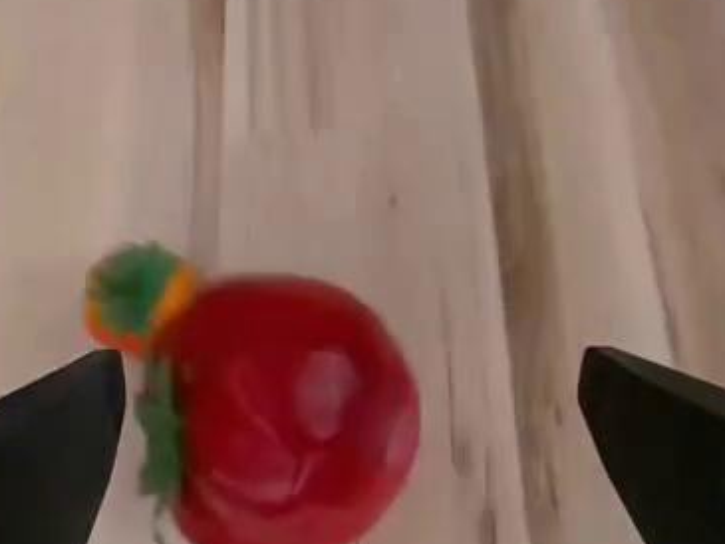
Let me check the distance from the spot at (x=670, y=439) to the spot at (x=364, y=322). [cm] about 7.1cm
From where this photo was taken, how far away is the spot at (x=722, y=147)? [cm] about 20.8cm
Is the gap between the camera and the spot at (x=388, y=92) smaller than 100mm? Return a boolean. false
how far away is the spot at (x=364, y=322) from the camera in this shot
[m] about 0.146m
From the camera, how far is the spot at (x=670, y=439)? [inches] about 3.5in
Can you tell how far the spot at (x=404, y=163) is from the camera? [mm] about 215mm
